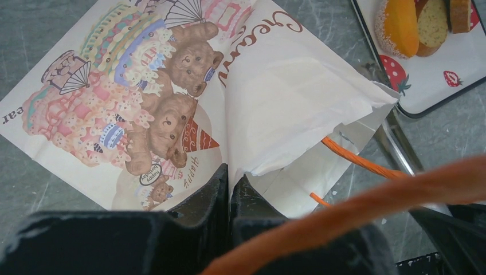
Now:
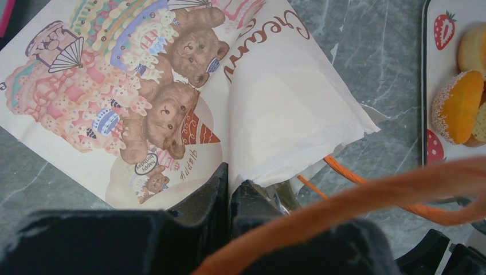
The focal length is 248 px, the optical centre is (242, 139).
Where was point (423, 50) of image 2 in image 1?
out of view
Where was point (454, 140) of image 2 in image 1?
[405, 54]
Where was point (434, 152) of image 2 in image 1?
[395, 73]
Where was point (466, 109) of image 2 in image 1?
[404, 22]
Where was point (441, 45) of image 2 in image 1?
out of view
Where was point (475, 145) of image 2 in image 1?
[429, 52]
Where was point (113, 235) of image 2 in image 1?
on the gripper
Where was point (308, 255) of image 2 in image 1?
on the gripper
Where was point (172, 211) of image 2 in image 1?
on the gripper
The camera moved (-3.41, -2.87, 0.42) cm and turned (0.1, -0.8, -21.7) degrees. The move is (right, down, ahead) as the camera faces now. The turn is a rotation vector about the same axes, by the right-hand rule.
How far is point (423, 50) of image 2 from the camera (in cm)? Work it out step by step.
In image 1: out of view, so can't triangulate
Depth ≈ 40.1 cm
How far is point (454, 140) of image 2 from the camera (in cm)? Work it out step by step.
In image 1: (405, 54)
Lens distortion: small
Without the rotation = (405, 54) rotated by (-0.1, 0.8, 21.7) degrees = (430, 121)
Disparity in x = 430 - 454 = -24 px
Pixels from centre = 430 - 242 = 188 px
Depth = (focal length · move right - pixels from centre · move ahead) / disparity = (248 · (-3.41) - 188 · 0.42) / (-24) = (-845.68 - 78.96) / (-24) = -924.64 / (-24) = 38.5 cm
